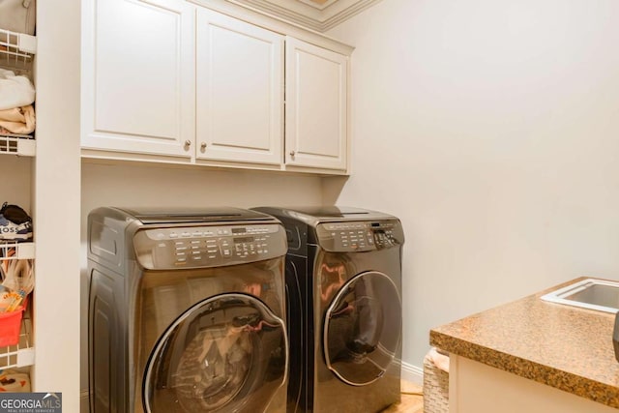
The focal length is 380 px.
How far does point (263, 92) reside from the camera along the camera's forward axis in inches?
86.4

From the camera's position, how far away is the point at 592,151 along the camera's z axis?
163cm

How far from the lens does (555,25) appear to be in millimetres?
1721

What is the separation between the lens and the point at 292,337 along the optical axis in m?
1.80

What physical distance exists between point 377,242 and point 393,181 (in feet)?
1.91

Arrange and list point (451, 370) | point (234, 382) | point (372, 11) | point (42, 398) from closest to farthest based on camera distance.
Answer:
point (451, 370) < point (42, 398) < point (234, 382) < point (372, 11)

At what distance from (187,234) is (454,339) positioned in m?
0.93

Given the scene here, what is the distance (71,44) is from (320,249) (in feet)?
3.94

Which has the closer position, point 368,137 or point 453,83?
point 453,83

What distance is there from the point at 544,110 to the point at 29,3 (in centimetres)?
206

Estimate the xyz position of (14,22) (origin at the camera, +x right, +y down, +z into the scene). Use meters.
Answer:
(-0.91, -0.57, 1.17)

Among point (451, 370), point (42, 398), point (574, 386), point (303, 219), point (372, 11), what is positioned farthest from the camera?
point (372, 11)

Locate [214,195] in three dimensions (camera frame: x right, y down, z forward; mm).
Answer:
(-603, -67, 2398)

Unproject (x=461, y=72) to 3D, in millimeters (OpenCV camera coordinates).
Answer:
(831, -733, 2068)

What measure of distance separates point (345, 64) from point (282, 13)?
0.59 meters

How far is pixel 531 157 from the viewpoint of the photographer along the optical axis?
1.81 metres

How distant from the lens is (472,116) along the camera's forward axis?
6.63ft

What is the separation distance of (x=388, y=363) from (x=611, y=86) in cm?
165

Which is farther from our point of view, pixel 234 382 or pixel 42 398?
pixel 234 382

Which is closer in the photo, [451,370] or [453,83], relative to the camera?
[451,370]

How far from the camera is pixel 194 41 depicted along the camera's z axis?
1.93m

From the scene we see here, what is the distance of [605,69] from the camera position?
1.59 meters

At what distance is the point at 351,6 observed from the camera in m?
2.60
